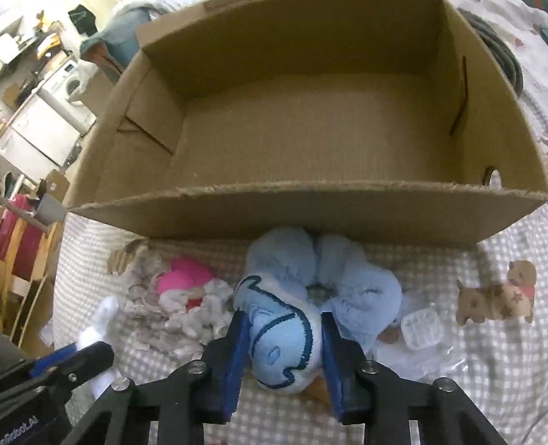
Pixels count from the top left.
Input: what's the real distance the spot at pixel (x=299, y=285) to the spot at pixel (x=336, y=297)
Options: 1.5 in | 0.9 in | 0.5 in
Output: 0.9 in
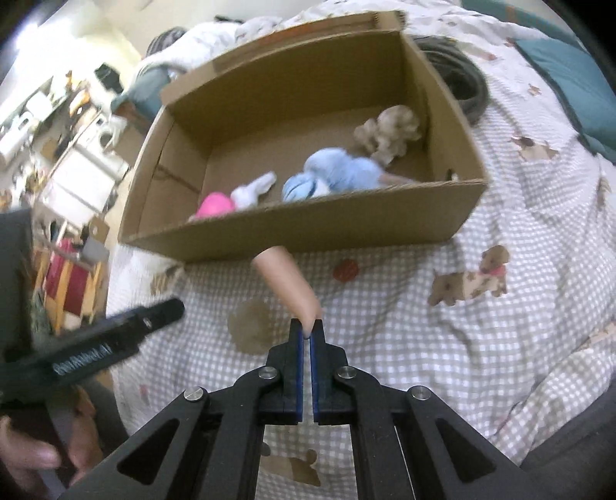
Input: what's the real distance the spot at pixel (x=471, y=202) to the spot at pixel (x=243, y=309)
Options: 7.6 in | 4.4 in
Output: 7.6 in
